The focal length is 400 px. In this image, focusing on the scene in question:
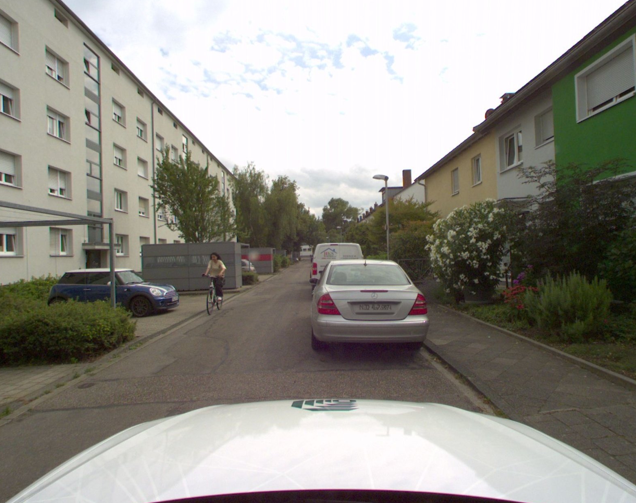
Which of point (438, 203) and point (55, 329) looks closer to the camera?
point (55, 329)

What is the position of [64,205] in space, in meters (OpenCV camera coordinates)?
(-12.37, -2.19, 19.37)

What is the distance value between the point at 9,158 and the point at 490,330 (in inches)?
746

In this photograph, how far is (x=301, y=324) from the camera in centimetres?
874

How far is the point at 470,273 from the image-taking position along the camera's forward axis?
9.38m

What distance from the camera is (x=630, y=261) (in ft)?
19.7

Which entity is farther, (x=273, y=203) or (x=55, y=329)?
(x=273, y=203)

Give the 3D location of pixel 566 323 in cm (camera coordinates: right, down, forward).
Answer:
(370, 106, 588)

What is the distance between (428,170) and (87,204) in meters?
18.6

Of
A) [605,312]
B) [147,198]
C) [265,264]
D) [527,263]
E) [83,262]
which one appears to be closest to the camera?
[605,312]

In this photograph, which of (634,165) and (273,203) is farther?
(273,203)

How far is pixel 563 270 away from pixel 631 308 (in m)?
1.27

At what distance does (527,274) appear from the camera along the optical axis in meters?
9.55

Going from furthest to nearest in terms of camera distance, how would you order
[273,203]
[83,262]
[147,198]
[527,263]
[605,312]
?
[273,203], [147,198], [83,262], [527,263], [605,312]

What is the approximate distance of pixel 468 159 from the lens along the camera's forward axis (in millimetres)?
17577

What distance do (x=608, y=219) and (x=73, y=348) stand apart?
9216 mm

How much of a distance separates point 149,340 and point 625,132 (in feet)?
34.4

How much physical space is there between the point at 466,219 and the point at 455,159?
1004 cm

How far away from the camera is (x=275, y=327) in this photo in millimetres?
8475

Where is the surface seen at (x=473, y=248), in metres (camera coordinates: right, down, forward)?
(3.57, -0.08, 9.06)

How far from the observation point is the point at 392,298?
18.2 feet

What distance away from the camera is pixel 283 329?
822cm

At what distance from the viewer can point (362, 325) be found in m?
5.47
